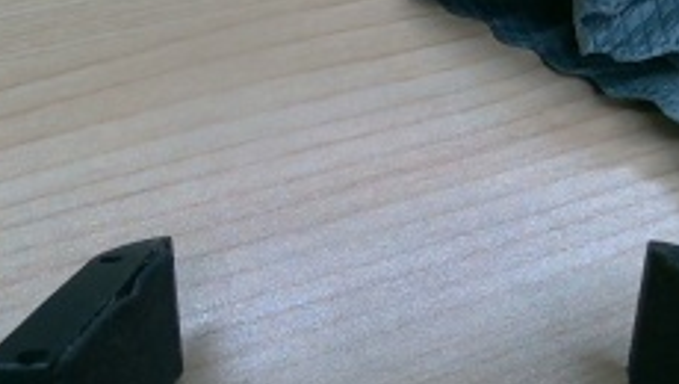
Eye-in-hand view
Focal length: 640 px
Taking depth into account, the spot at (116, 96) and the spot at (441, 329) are 3.1 inches apart.
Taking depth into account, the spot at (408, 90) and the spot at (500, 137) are 0.8 inches apart.
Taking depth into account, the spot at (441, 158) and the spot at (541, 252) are 1.0 inches apart.
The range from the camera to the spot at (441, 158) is 4.9 inches.
